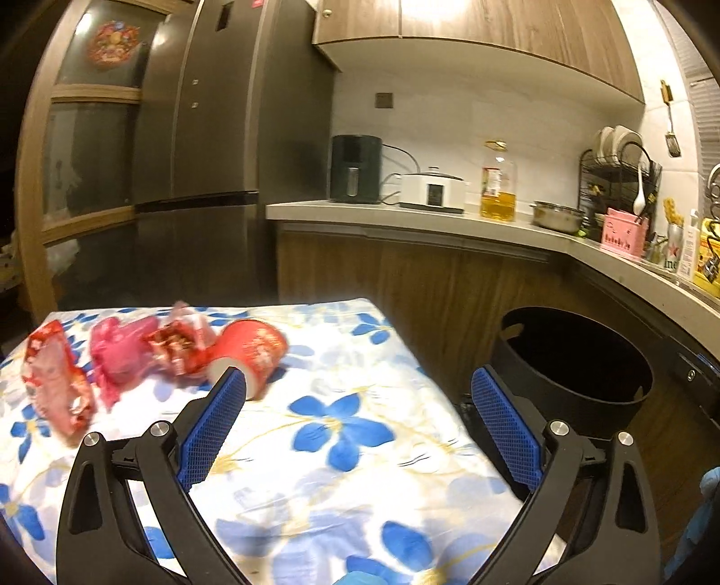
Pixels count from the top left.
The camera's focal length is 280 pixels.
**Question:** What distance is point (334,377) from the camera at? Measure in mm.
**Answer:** 311 mm.

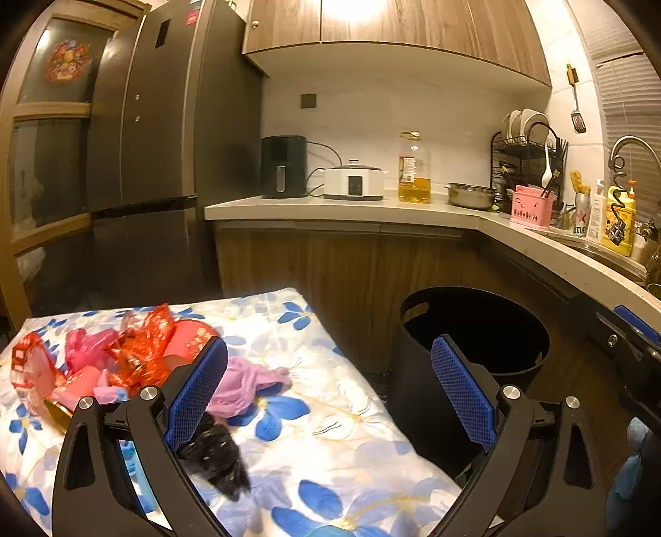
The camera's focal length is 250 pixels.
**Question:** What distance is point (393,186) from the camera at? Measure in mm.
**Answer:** 1258 mm.

